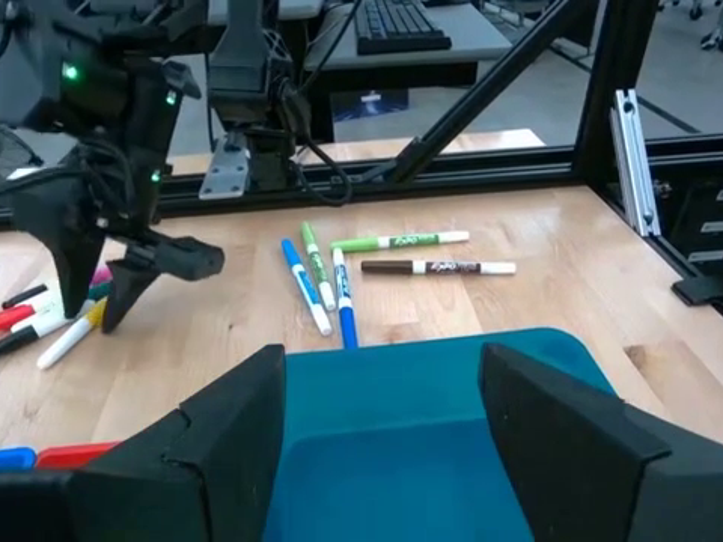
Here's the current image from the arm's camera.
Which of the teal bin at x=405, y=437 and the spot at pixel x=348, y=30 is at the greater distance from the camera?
The spot at pixel x=348, y=30.
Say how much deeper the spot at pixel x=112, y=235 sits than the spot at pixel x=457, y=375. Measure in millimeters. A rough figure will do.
58 millimetres.
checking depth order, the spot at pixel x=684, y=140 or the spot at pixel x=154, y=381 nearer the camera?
The spot at pixel x=154, y=381.
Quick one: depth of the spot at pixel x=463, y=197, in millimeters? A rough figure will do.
554 millimetres.
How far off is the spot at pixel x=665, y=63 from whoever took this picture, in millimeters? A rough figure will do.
3422 millimetres.
